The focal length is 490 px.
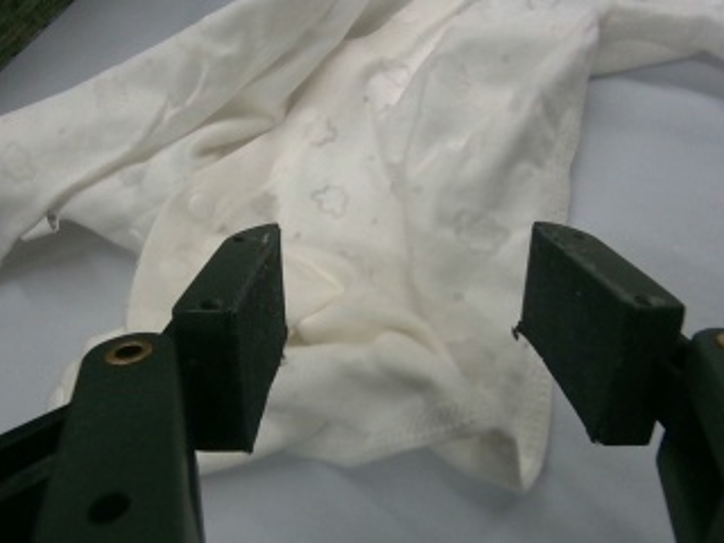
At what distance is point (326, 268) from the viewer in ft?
0.57

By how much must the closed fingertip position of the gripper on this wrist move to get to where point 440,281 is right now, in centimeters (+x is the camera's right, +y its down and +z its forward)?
(1.5, -0.3, 4.8)

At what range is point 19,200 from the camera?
8.08 inches

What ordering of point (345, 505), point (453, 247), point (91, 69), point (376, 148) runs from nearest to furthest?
1. point (345, 505)
2. point (453, 247)
3. point (376, 148)
4. point (91, 69)

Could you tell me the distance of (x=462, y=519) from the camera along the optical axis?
12.8 centimetres

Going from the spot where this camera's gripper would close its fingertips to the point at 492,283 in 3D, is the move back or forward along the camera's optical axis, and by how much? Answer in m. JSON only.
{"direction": "forward", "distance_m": 0.042}

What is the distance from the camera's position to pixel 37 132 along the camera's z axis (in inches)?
7.93

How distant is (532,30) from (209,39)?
0.12 metres

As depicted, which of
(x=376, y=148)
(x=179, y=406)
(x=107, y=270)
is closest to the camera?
(x=179, y=406)

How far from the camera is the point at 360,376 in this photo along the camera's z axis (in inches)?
4.93

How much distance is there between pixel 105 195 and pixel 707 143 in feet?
0.70

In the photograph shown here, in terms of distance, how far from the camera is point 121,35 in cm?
32.6

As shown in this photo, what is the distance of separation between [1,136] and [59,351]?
0.304 ft

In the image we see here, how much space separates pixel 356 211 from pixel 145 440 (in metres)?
0.14

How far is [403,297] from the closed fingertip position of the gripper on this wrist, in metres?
0.05

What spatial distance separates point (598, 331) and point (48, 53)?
414mm

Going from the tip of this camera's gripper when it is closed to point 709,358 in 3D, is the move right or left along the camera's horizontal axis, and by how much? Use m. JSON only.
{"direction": "right", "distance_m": 0.037}

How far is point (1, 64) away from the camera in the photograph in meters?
0.36

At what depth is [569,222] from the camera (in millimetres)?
154

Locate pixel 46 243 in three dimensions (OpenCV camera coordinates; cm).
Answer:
(-16.3, -1.5, 25.6)

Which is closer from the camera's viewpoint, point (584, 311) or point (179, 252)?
point (584, 311)

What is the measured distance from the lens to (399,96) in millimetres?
198

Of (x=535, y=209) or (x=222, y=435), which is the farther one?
(x=535, y=209)

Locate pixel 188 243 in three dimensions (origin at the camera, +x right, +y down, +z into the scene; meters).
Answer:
(-0.062, -0.010, 0.178)

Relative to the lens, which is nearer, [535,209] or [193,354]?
[193,354]

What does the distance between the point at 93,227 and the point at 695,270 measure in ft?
0.70

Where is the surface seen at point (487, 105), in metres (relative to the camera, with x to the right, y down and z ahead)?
(0.045, -0.059, 0.173)
